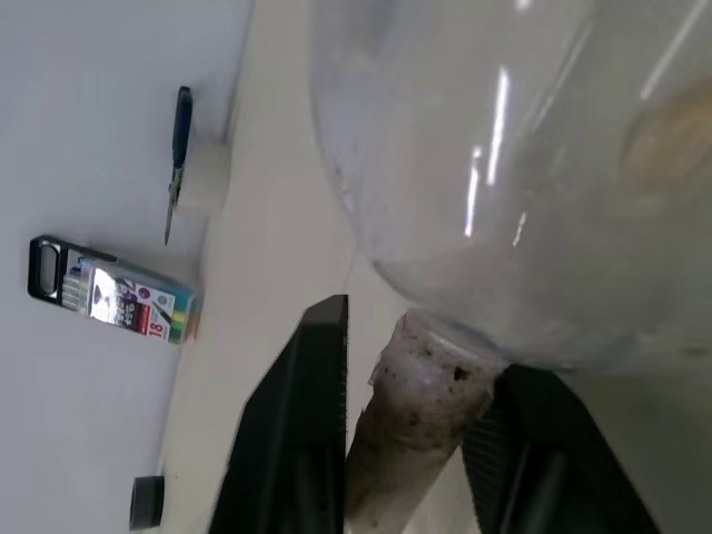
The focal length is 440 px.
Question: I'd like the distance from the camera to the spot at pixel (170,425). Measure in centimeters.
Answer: 60.1 centimeters

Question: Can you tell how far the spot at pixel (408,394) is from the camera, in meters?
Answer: 0.072 meters

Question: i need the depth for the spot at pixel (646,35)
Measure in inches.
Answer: 4.9 inches

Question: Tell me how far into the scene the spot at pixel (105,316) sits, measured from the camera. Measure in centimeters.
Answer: 52.4 centimeters

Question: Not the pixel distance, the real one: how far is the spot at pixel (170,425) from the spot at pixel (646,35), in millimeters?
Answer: 649 millimeters

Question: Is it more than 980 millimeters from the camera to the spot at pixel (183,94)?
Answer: no

